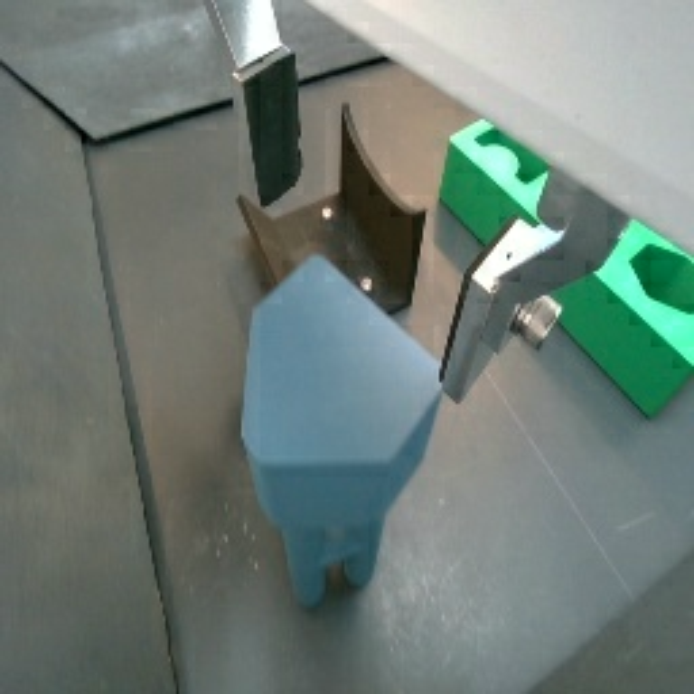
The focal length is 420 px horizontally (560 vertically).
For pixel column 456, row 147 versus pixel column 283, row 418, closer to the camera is pixel column 283, row 418.
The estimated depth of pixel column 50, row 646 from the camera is 0.19 m.
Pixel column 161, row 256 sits 0.38 m from the camera.
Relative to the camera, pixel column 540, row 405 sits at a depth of 0.31 m.
